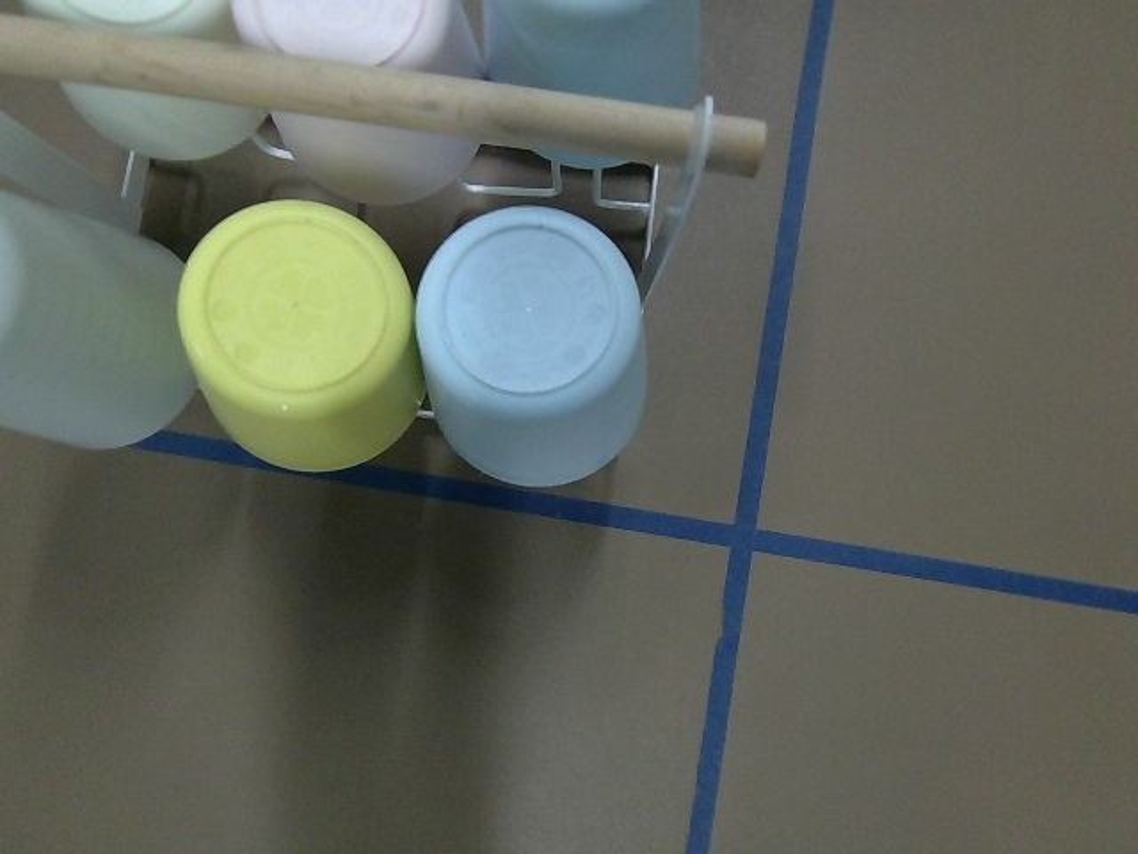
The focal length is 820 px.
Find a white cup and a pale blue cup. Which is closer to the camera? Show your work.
White cup: pixel (96, 374), depth: about 23.7 cm
Pale blue cup: pixel (527, 312), depth: about 20.9 cm
Depths: 20.9 < 23.7
Closer: pale blue cup
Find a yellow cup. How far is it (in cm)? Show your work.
Pixel: (294, 301)
Endpoints: (195, 371), (411, 299)
Size in pixels = sqrt((411 - 195)^2 + (371 - 299)^2) = 228 px
Actual size: about 5.6 cm
Distance = focal length * actual size / size in pixels = 820 * 5.6 / 228 = 20.1 cm
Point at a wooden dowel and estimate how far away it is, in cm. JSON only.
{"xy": [495, 114], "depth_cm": 19.6}
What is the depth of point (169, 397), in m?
0.27
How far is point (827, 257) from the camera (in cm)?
37.3
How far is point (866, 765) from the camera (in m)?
0.35
